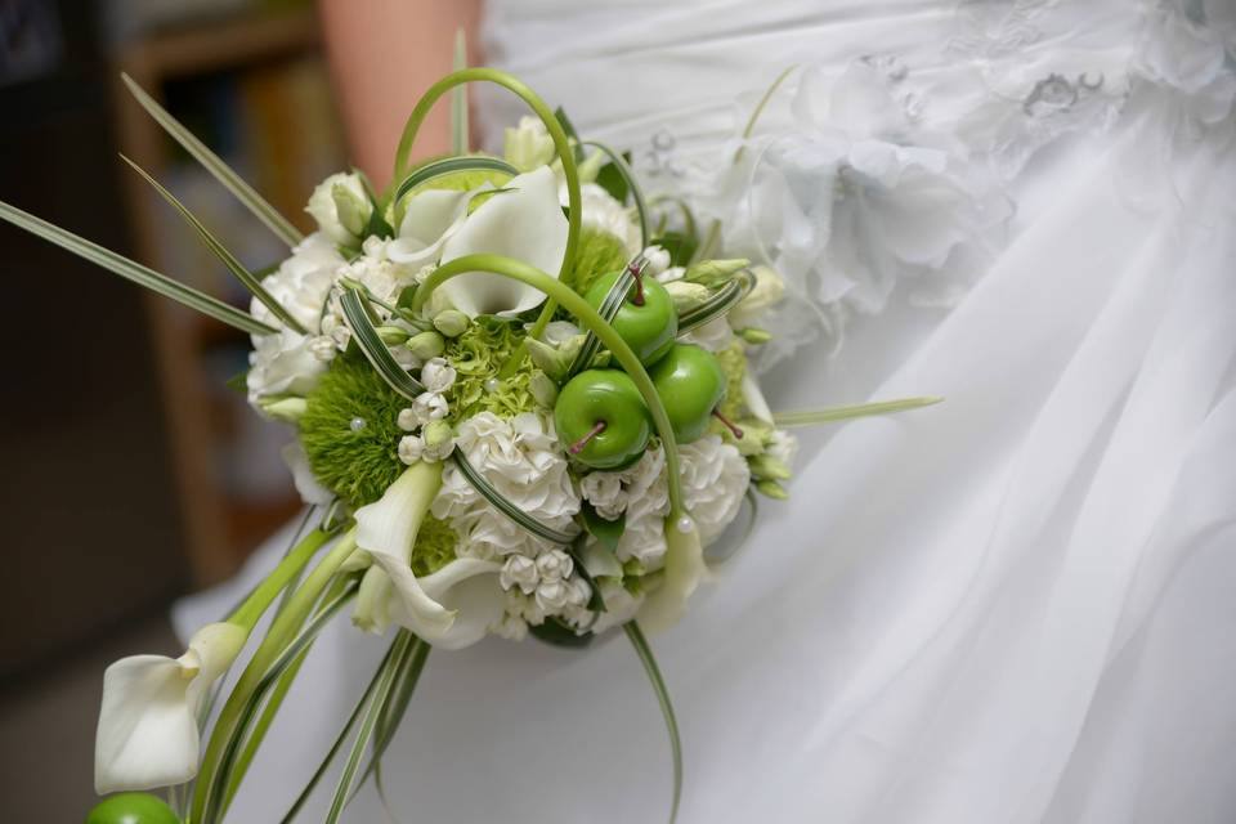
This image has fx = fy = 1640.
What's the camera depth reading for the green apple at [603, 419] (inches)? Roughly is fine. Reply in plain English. The green apple at [603, 419] sits about 22 in away.
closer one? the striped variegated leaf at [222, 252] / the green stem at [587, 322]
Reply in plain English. That would be the green stem.
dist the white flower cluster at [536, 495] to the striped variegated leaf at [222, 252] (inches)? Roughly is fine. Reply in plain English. It comes to 6 in.
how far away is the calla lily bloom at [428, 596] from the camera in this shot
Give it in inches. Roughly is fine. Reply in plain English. Looks like 23 in.
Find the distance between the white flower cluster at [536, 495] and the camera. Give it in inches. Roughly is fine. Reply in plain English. The depth is 23 in.
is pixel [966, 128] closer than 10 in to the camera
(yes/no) no
